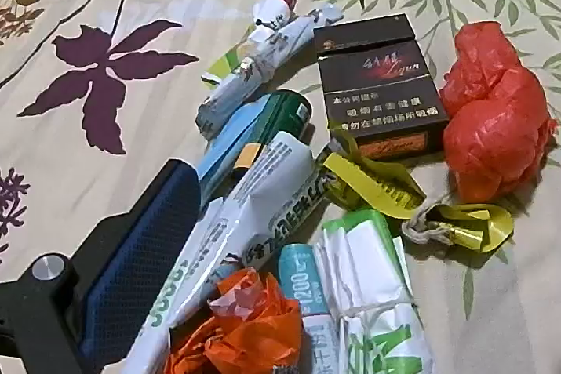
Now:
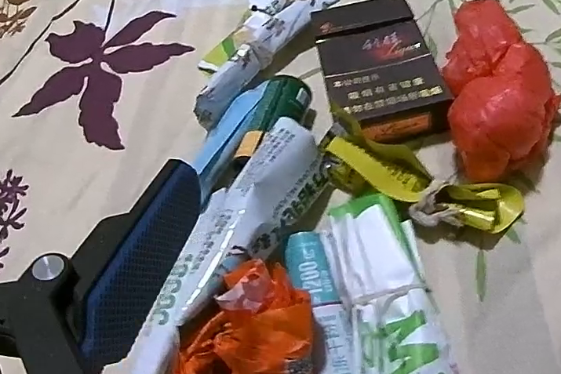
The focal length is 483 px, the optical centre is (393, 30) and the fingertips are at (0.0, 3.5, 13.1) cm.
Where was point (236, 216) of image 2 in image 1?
[232, 226]
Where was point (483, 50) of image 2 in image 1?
[480, 74]
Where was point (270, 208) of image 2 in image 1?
[265, 219]
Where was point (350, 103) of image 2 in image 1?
[348, 120]
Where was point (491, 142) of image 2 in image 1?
[483, 164]
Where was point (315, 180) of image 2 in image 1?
[310, 194]
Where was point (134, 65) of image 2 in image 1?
[139, 72]
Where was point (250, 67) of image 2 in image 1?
[252, 80]
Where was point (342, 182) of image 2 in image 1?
[337, 197]
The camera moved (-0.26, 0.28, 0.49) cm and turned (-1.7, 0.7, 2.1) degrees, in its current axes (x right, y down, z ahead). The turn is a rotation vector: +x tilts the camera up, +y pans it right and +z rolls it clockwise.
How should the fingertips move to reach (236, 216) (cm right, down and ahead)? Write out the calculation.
In image 1: (232, 226)
Lens distortion: too large to triangulate
Depth by eye ≈ 15.8 cm
Right of the camera ≈ -5.6 cm
Down from the camera ≈ 6.7 cm
From the fingertips = (right, down, depth) - fingertips = (-5.6, 6.7, 15.8) - (0.0, 3.5, 13.1) = (-5.6, 3.2, 2.7) cm
Would closing now pinch that exact spot? no
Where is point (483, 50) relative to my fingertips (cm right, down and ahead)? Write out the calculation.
In image 1: (480, 74)
Lens distortion: small
Corrected for the turn = (480, 74) rotated by (1.7, -0.7, -2.1) degrees = (475, 56)
Shift in x = 475 - 483 = -8 px, too small to triangulate
Depth by eye ≈ 21.7 cm
Right of the camera = (x - centre x) × depth / focal length = (483 - 393) × 21.7 / 483 = 4.0 cm
Down from the camera = (y - centre y) × depth / focal length = (50 - 30) × 21.7 / 483 = 0.9 cm
From the fingertips = (right, down, depth) - fingertips = (4.0, 0.9, 21.7) - (0.0, 3.5, 13.1) = (4.0, -2.6, 8.6) cm
Would closing now pinch that exact spot? no
